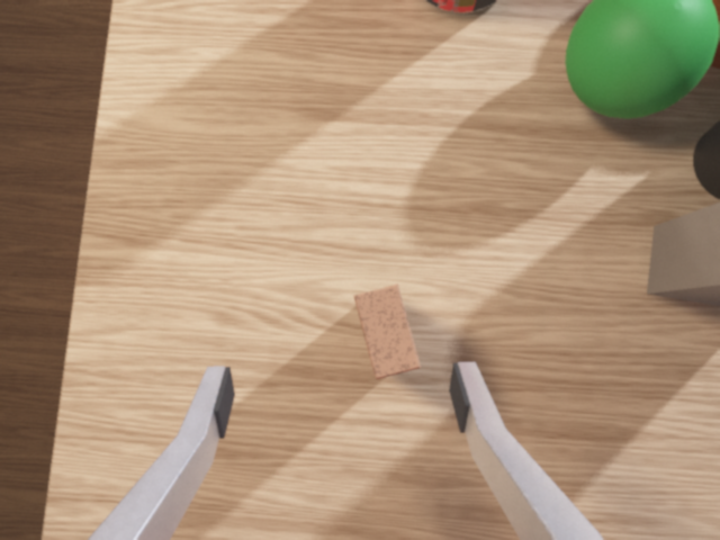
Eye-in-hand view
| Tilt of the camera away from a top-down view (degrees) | 7 |
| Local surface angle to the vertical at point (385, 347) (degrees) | 90 |
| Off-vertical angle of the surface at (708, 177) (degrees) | 9 |
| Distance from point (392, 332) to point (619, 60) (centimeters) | 16.5 |
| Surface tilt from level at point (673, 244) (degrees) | 90 |
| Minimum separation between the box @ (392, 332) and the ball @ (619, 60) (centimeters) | 14.1 |
